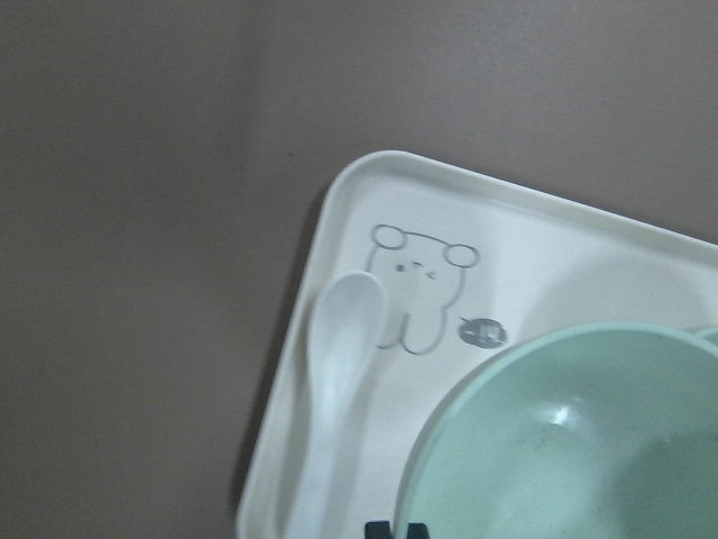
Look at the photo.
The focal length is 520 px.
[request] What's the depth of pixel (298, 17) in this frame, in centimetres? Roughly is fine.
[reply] I'd say 26 centimetres.
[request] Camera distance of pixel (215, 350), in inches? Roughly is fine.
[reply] Roughly 10 inches from the viewpoint.
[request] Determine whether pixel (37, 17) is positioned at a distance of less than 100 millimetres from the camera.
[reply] No
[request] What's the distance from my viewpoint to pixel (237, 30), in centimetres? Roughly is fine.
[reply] Maybe 25 centimetres.
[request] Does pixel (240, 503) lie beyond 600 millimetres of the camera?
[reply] No
